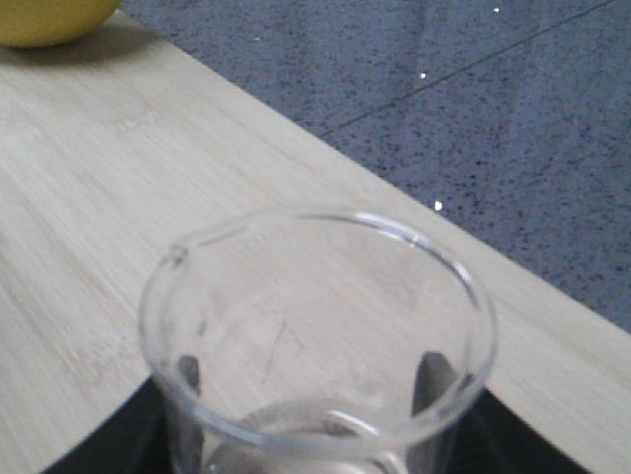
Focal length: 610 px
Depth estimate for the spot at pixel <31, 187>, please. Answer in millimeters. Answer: 201
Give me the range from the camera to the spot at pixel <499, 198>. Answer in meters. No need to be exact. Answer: 0.23
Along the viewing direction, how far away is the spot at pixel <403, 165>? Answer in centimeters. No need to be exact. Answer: 25
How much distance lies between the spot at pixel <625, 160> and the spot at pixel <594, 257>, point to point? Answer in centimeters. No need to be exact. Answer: 7
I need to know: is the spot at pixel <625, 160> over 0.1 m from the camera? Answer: Yes.
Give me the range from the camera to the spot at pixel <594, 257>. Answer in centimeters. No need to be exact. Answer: 21
